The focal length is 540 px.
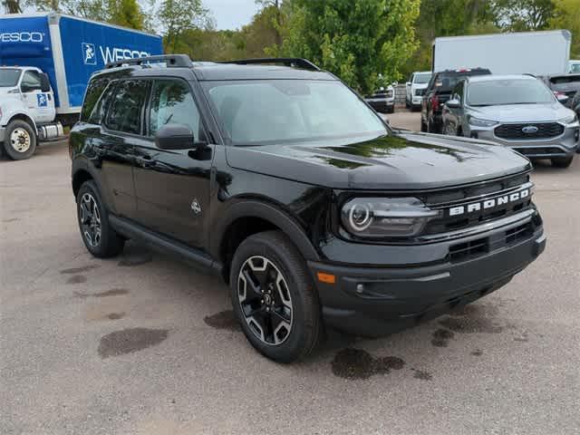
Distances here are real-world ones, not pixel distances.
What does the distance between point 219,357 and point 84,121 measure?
10.6ft

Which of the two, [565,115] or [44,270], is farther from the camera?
[565,115]

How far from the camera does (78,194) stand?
5672 millimetres

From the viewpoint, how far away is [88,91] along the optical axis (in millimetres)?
5504

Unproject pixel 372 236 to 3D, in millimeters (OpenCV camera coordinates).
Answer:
(417, 99, 2738)

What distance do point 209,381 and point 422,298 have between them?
4.32 feet

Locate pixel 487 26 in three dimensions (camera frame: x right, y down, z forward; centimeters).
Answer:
(1665, -1611, 4547)

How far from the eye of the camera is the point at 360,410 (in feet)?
9.17

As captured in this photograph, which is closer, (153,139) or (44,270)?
(153,139)

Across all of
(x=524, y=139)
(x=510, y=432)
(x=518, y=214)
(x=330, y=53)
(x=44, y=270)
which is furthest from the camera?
(x=330, y=53)

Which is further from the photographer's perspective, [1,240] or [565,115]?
[565,115]

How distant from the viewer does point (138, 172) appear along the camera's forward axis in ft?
14.2

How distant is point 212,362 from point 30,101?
1298cm

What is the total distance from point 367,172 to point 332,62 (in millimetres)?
11264

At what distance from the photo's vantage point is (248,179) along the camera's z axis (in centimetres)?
324

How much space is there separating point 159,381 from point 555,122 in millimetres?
8100

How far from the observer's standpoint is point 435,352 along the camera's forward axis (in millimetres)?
3377

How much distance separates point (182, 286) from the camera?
4656 millimetres

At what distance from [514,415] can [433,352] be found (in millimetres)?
735

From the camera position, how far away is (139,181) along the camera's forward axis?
434 cm

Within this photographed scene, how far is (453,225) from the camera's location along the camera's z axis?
2893 mm

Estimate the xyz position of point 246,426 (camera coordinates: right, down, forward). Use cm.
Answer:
(-21, 104, 269)

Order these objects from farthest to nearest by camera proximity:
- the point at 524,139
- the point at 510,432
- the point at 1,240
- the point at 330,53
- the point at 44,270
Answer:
1. the point at 330,53
2. the point at 524,139
3. the point at 1,240
4. the point at 44,270
5. the point at 510,432
